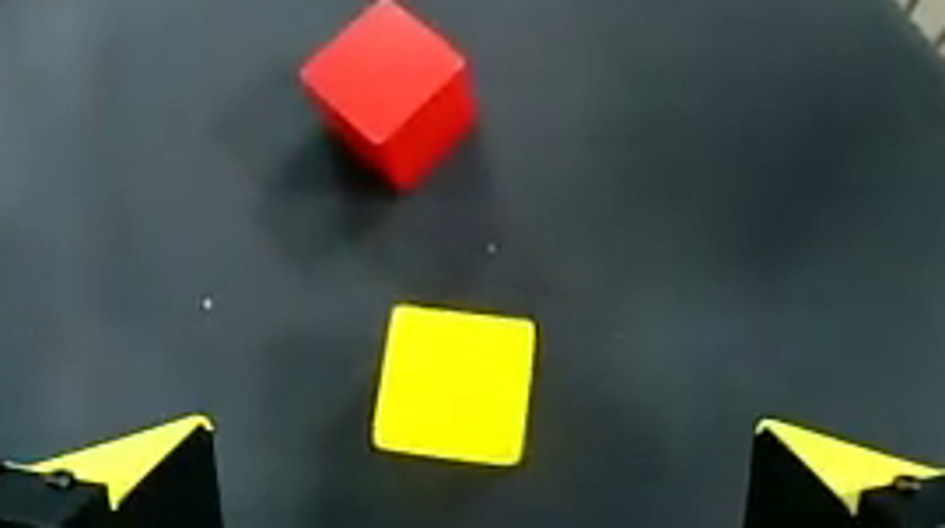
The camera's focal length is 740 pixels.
1. With respect to the yellow cube at (456, 365), what is the relative position of the red cube at (393, 92) along the camera's left/right, up/down and forward/back axes? Report lengths in cm. Roughly is fine.
Left: 2 centimeters, up: 6 centimeters and forward: 3 centimeters.
2. Is the yellow cube at (456, 365) less than 4.1 centimeters wide from edge to edge?
Yes.
